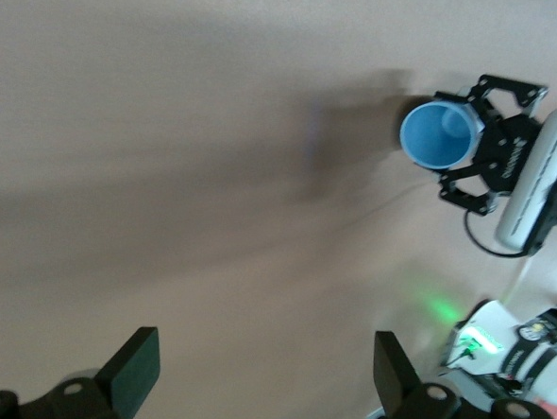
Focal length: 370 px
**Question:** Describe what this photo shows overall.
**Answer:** A black and white robot arm comes in from the right, with a light blue cup at its gripper, against a plain beige surface. A green light glows on white and black equipment at the lower right. Two black gripper fingers show along the bottom edge.

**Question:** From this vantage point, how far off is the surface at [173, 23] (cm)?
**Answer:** 28.1

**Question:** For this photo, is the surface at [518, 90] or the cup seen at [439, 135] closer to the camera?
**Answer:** surface at [518, 90]

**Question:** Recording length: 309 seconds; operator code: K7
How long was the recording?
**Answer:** 309 seconds

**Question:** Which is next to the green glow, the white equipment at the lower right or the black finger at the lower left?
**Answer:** The white equipment at the lower right

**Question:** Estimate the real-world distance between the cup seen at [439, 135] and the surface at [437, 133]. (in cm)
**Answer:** 0.3

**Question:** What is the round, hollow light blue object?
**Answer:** A cup

